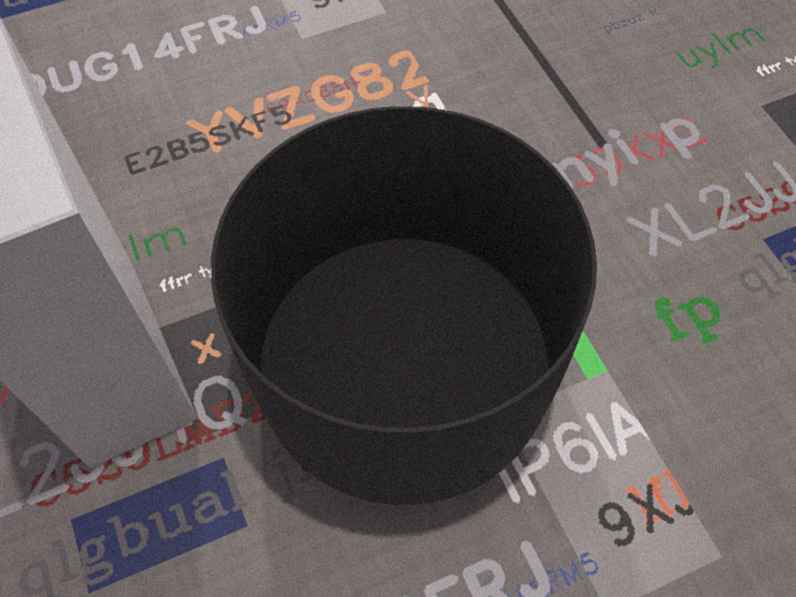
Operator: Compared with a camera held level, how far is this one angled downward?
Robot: approx. 60°
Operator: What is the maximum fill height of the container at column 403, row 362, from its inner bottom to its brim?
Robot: approx. 7.2 centimetres
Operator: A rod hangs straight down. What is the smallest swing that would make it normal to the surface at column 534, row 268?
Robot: approx. 87°
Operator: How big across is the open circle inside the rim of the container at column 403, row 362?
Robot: approx. 10.9 centimetres
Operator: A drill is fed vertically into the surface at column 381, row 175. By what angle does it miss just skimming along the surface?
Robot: approx. 2°
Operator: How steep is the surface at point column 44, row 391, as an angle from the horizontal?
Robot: approx. 90°
